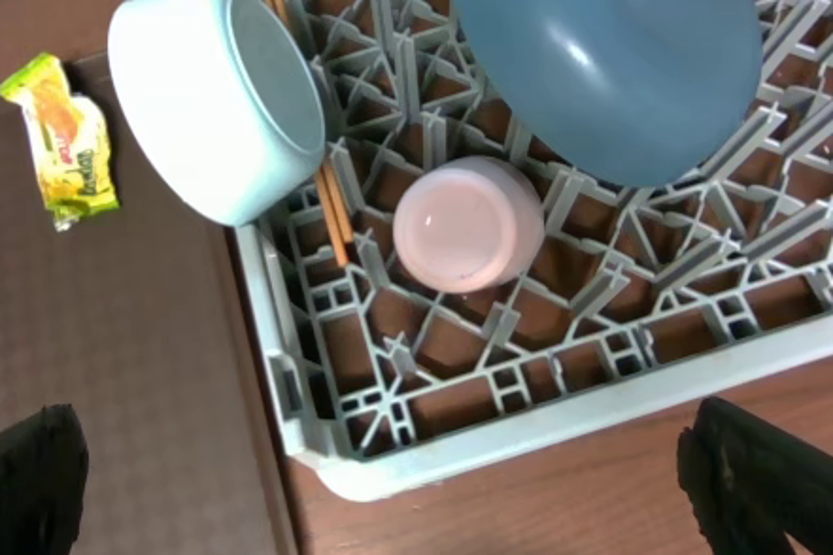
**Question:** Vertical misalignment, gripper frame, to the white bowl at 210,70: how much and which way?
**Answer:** You need 27 mm up.

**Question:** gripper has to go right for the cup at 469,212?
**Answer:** Yes.

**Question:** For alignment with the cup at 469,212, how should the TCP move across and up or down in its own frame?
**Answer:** Move 42 mm right and 37 mm down.

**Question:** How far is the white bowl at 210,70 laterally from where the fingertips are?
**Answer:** About 68 mm left.

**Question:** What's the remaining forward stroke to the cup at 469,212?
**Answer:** Approximately 187 mm.

